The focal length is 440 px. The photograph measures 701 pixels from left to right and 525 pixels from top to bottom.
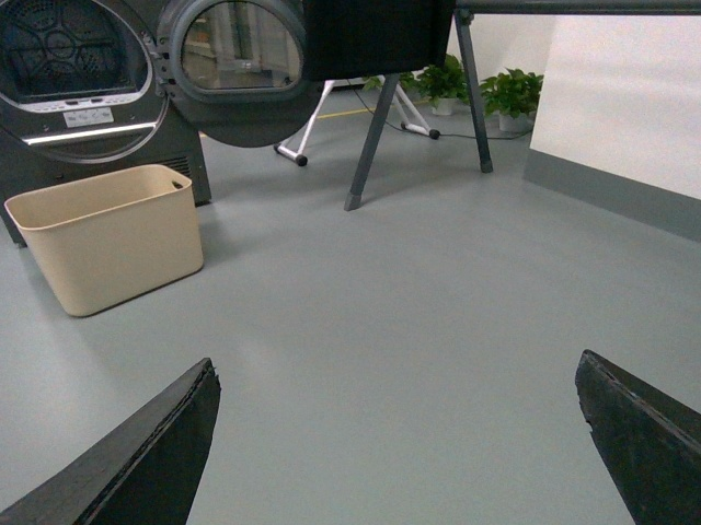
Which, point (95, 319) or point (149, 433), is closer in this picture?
point (149, 433)

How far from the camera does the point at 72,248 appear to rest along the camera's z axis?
2.955 ft

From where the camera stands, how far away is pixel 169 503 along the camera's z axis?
79 mm

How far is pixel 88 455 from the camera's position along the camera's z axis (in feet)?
0.224

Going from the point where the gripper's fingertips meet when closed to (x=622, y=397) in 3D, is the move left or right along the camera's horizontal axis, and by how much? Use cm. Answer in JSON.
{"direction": "right", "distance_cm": 4.5}

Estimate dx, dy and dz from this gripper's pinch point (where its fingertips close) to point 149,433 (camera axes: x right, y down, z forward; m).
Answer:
(-0.042, 0.006, -0.026)

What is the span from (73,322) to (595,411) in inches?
44.12

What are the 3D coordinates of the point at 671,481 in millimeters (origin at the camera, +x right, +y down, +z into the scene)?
(55, 37, 74)

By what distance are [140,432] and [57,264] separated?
39.52 inches

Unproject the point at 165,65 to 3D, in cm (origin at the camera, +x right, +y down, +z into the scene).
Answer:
(-50.6, -55.6, 118.2)

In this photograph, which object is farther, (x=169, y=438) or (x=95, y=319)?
(x=95, y=319)

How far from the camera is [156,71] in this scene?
1203 millimetres

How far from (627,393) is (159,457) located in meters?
0.087

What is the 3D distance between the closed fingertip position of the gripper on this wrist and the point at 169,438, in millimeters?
47

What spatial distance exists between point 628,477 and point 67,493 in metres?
0.098

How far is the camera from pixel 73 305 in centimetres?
96.1

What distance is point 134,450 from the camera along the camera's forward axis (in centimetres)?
7.0

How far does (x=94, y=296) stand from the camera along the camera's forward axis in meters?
0.971

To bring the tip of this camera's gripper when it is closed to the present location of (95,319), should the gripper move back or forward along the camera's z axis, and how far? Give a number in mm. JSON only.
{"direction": "forward", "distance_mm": 884}

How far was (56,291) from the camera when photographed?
95.1cm

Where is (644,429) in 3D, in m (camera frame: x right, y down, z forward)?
(0.053, 0.029, 0.079)

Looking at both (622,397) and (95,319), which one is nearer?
(622,397)

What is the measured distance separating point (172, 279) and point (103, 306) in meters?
0.163

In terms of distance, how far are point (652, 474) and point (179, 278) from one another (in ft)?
3.799

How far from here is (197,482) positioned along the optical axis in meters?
0.091
